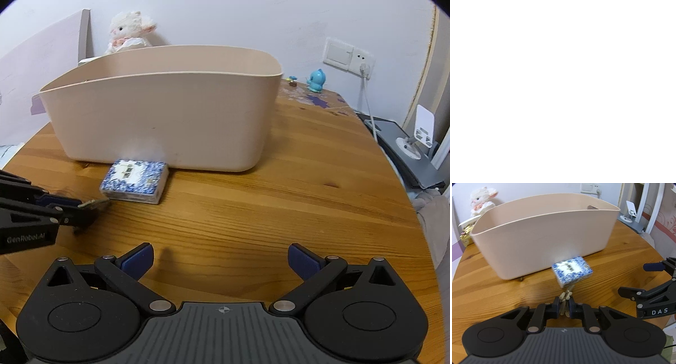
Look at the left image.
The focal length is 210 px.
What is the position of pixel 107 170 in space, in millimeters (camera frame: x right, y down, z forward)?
(-147, -34, 231)

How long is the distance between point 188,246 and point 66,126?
194 mm

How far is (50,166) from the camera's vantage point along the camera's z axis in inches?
9.18

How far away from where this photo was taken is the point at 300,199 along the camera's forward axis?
21.7 centimetres

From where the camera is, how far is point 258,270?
16.1 cm

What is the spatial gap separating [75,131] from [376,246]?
1.164 ft

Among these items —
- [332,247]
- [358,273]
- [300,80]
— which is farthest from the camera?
[300,80]

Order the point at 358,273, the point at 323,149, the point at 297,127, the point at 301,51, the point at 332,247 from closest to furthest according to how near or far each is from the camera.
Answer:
1. the point at 358,273
2. the point at 332,247
3. the point at 323,149
4. the point at 297,127
5. the point at 301,51

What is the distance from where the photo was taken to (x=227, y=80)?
5.62 inches

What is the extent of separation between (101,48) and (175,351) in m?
0.837

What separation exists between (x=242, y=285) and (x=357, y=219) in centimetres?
14.9

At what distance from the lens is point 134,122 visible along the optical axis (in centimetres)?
17.4

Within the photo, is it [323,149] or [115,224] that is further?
[323,149]

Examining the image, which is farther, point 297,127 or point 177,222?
point 297,127

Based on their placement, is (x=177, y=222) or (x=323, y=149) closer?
(x=177, y=222)

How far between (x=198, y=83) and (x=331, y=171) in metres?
0.205

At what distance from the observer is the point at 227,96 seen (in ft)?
0.502

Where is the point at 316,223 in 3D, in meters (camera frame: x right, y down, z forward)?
(0.092, 0.027, 0.195)

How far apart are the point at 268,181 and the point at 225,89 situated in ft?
0.383

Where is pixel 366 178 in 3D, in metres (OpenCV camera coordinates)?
(0.205, -0.026, 0.252)

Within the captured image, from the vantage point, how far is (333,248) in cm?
17.6

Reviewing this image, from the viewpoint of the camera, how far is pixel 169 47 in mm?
273

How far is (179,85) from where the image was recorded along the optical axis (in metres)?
0.145
